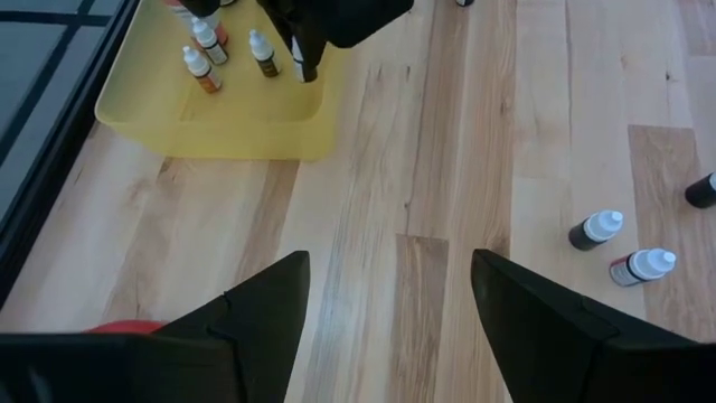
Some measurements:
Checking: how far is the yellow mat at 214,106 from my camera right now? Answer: Somewhere near 347 millimetres.
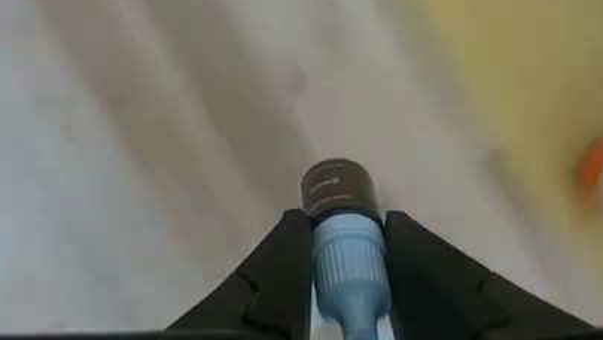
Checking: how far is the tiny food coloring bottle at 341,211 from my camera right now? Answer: Somewhere near 104 millimetres.
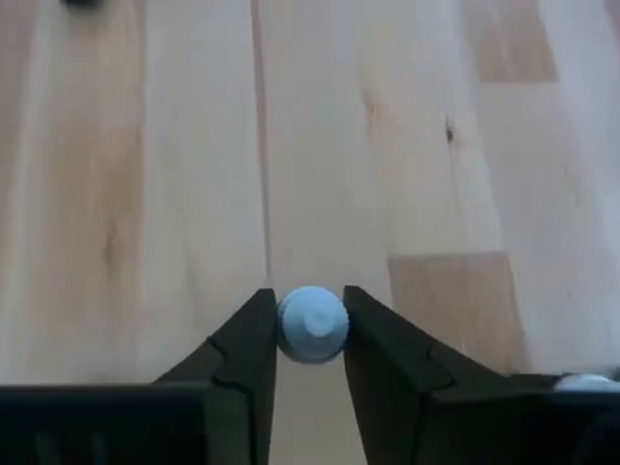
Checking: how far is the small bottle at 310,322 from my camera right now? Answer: Somewhere near 88 millimetres.
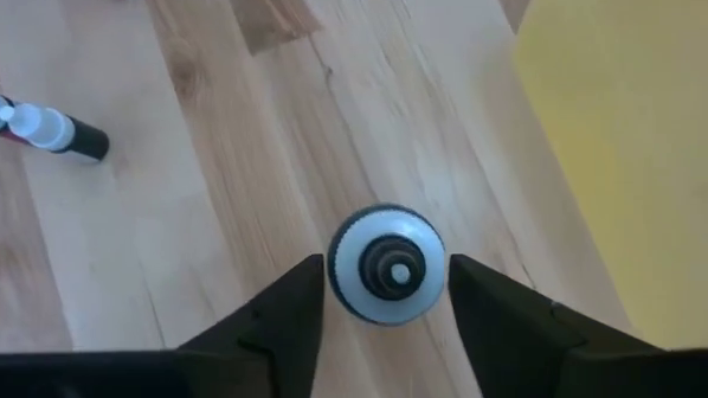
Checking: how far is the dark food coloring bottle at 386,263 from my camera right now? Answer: Somewhere near 88 millimetres.
